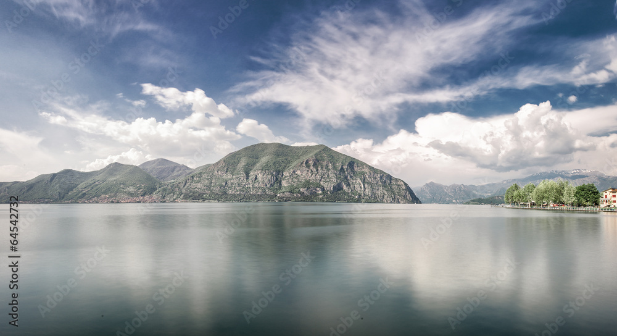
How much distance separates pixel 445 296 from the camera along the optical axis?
817 inches

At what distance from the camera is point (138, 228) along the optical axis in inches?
2712

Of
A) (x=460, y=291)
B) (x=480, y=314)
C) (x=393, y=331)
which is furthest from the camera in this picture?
(x=460, y=291)

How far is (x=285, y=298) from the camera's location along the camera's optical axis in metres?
20.1

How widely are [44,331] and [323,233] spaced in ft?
154

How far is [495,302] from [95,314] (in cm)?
2517

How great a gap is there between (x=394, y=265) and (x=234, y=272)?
15925 millimetres

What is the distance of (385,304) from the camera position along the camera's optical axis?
19.1 metres

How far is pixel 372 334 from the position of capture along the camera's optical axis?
48.2 feet

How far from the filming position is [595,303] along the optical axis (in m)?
19.5

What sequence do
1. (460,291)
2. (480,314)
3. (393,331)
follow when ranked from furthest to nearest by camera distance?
(460,291) > (480,314) > (393,331)

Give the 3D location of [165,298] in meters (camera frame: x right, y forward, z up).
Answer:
(-9.96, 20.59, -9.02)

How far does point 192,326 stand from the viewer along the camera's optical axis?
51.6ft

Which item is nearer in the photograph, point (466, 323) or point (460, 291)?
point (466, 323)

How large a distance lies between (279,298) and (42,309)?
1465 cm

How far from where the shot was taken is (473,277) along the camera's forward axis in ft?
85.6

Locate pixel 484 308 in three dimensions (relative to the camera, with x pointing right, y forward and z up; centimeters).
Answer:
(1102, 1855, -878)

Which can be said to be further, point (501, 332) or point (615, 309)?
point (615, 309)

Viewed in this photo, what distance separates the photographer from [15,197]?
85.1 feet

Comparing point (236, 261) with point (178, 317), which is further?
point (236, 261)

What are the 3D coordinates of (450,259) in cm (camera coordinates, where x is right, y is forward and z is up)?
(1610, 3372, -1035)

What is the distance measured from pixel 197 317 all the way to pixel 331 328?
304 inches

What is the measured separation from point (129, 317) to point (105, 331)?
1901 millimetres
